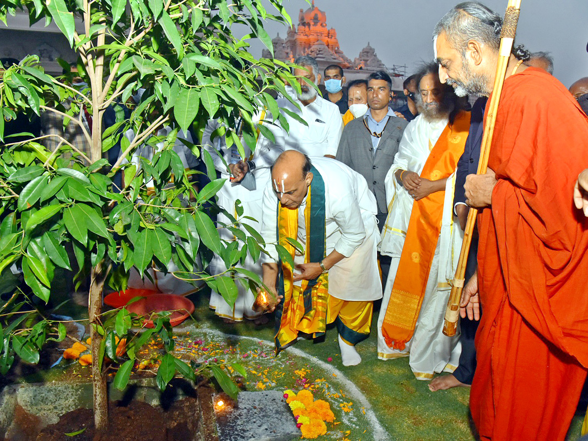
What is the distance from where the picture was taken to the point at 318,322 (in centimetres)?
340

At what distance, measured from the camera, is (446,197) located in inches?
124

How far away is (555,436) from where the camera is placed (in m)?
1.84

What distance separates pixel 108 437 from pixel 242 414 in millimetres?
717

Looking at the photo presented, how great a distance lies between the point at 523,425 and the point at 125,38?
6.71 ft

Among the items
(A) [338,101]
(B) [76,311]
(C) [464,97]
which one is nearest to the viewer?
(C) [464,97]

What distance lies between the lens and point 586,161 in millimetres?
1555

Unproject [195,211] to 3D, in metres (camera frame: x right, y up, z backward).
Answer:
(-0.30, 0.03, -1.54)

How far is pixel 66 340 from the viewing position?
3.50 meters

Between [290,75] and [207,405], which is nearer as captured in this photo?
[290,75]

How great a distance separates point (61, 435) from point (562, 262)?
82.3 inches

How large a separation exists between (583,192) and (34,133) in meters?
3.83

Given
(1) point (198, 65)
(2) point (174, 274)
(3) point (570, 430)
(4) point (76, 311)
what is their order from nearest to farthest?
(1) point (198, 65) → (2) point (174, 274) → (3) point (570, 430) → (4) point (76, 311)

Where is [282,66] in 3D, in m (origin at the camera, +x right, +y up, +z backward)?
(-0.05, 0.61, -1.96)

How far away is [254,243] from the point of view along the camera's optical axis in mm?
1675

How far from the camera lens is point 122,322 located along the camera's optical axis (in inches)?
63.3

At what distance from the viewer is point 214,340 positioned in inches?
143

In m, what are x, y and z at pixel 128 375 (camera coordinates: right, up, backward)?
(-0.54, -0.51, -1.63)

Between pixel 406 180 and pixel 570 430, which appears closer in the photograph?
pixel 570 430

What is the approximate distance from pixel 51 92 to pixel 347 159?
258cm

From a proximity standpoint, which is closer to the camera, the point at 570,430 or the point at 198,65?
the point at 198,65

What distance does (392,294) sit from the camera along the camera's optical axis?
3438 mm

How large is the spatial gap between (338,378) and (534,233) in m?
1.86
